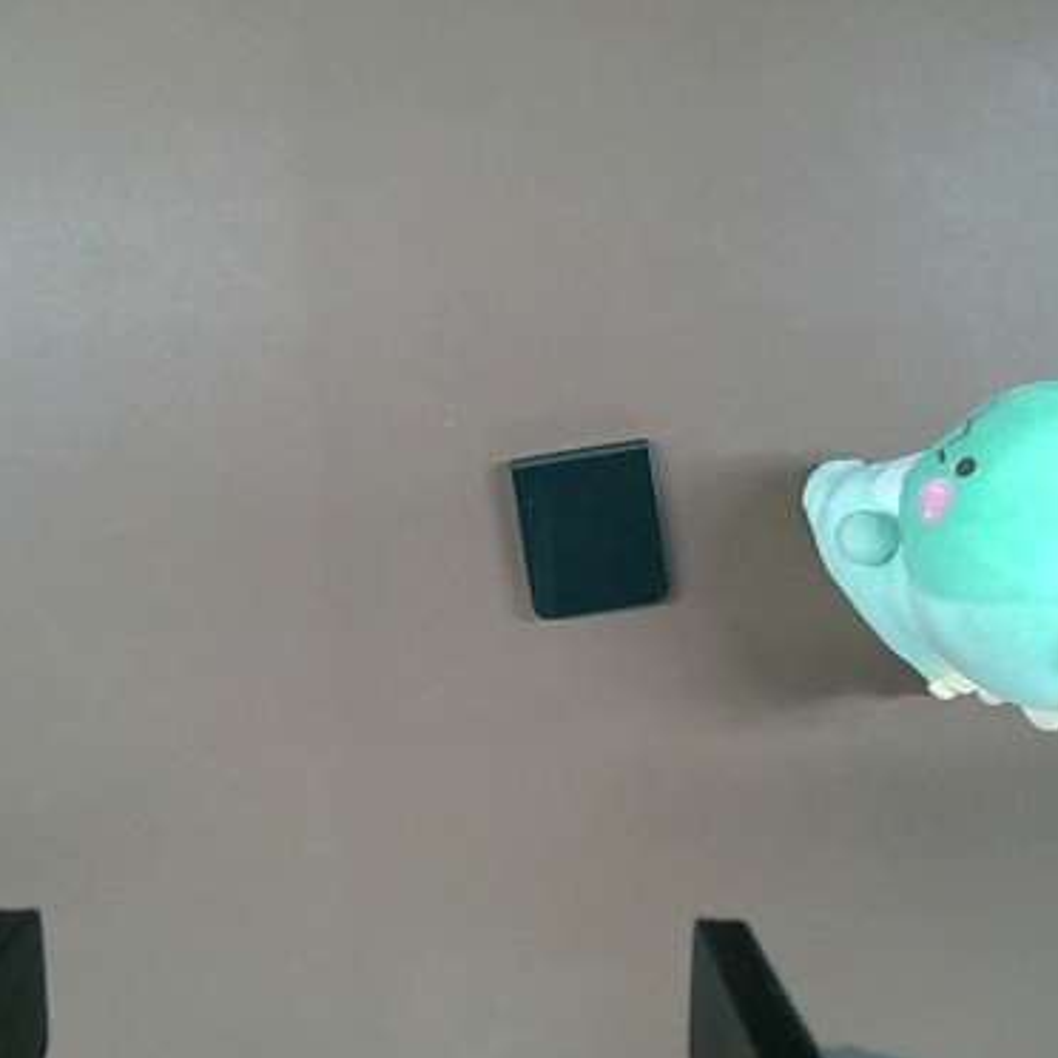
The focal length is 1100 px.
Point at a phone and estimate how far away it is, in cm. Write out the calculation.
Position in the image: (590, 530)
Edges: (579, 451), (605, 614)
Size in pixels = √((605 − 579)² + (614 − 451)²) = 165 px
Physical size ≈ 8.6 cm
Distance = focal length × physical size / size in pixels = 1100 × 8.6 / 165 = 57.3 cm
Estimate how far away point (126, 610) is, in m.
0.596
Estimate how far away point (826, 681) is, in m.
0.583
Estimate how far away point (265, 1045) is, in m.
0.627
